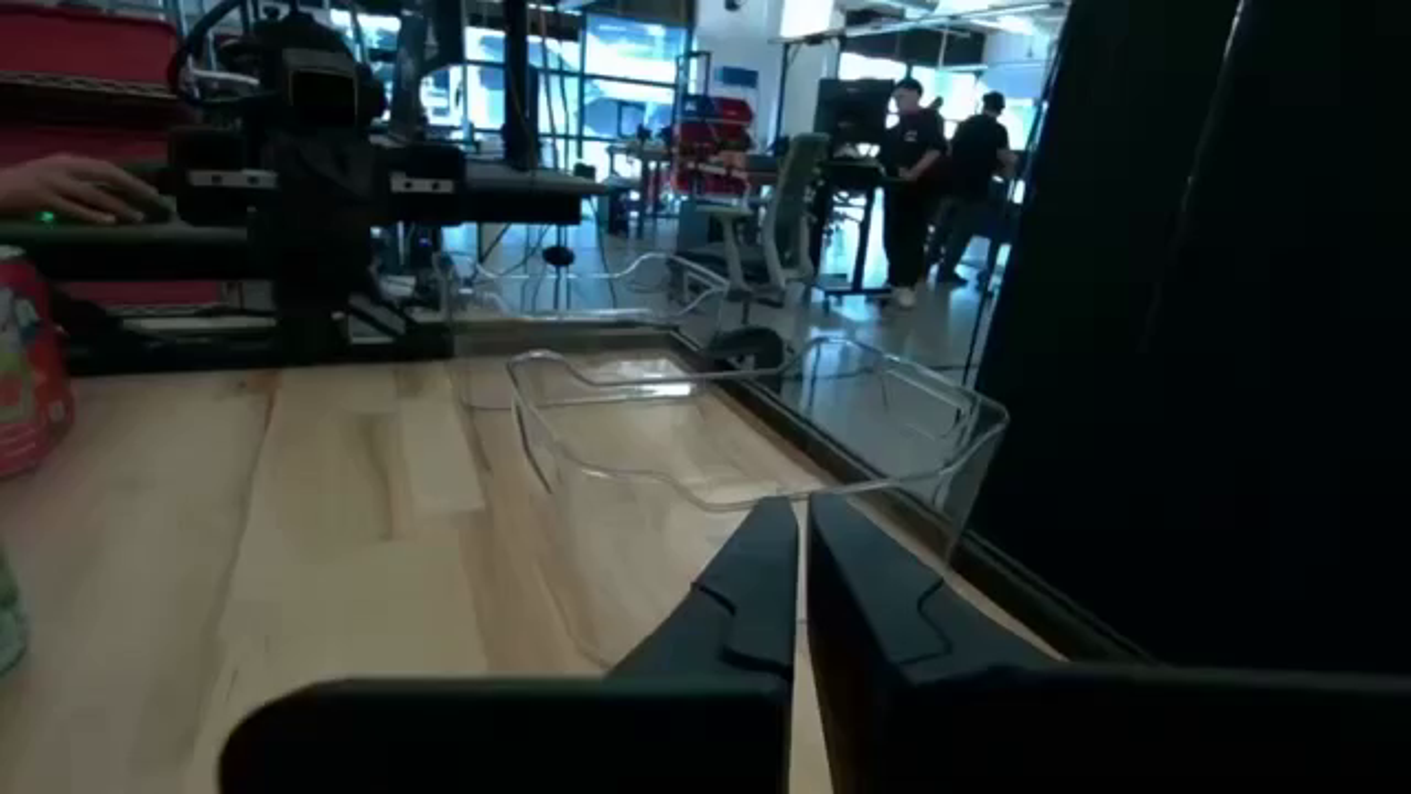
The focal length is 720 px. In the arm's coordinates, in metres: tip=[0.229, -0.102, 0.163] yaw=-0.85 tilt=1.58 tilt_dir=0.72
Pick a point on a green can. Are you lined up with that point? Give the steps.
Green can: pixel (12, 618)
Spot straight below the gripper: below the picture
Error right in the picture: about -0.292 m
Error up in the picture: about 0.150 m
Picture right, in the arm's axes = (cos(yaw), sin(yaw)) = (cos(-0.85), sin(-0.85)) = (0.660, -0.751)
Picture up, in the arm's axes = (-sin(yaw), cos(yaw)) = (0.751, 0.660)
Move = error right * picture right + error up * picture up = -0.292 * (0.660, -0.751) + 0.150 * (0.751, 0.660) = (-0.080, 0.318) m
Target = tip + move = (0.229, -0.102) + (-0.080, 0.318) = (0.149, 0.216) m
Length of the move = sqrt((-0.080)^2 + 0.318^2) = 0.328 m
Lined up (within 0.02 m)? 0.328 >= 0.02, so no
